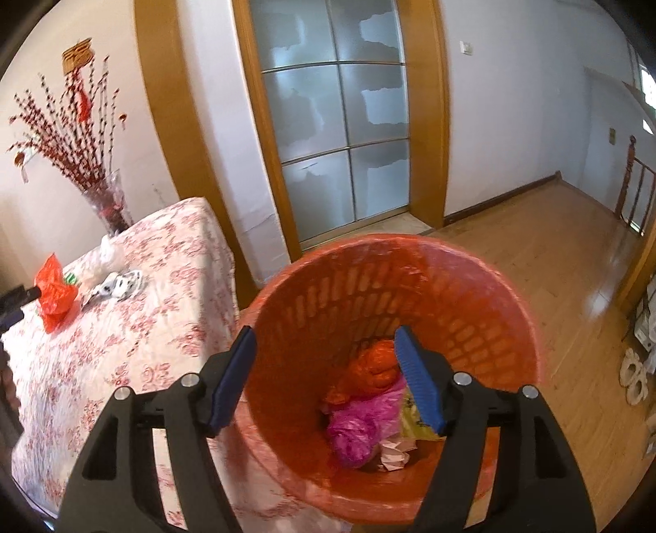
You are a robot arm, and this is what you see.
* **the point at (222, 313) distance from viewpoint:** 29.4 centimeters.
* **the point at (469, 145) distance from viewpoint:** 130.3 centimeters.
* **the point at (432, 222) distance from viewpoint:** 159.7 centimeters.
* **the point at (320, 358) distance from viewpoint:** 33.2 centimeters.
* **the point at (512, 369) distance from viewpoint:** 17.8 centimeters.
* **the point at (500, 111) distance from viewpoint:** 122.6 centimeters.
